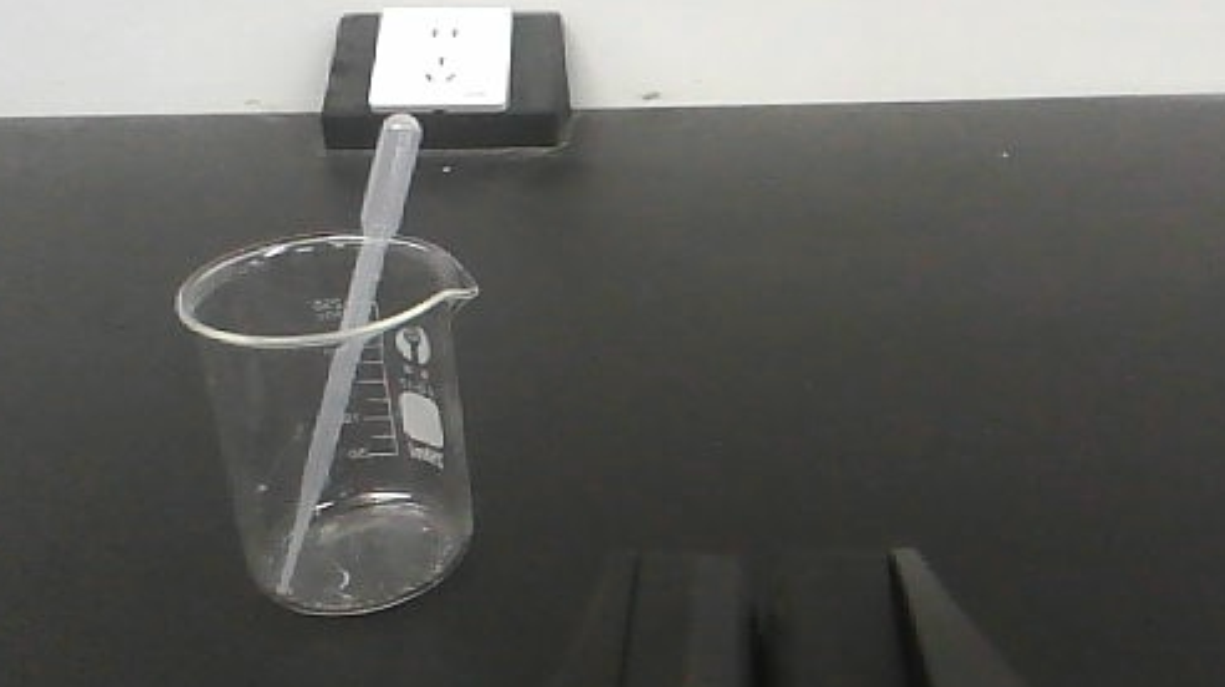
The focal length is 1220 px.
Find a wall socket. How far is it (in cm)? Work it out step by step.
Pixel: (444, 58)
Edge pixels: (374, 59), (509, 59)
Apparent span = 509 - 374 = 135 px
Real span: about 8.7 cm
Distance from the camera = focal length * real span / apparent span = 1220 * 8.7 / 135 = 78.6 cm
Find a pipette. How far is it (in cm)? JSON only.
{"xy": [347, 357], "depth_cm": 33.4}
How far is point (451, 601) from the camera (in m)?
0.375
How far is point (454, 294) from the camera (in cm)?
36.0
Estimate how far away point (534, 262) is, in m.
0.619
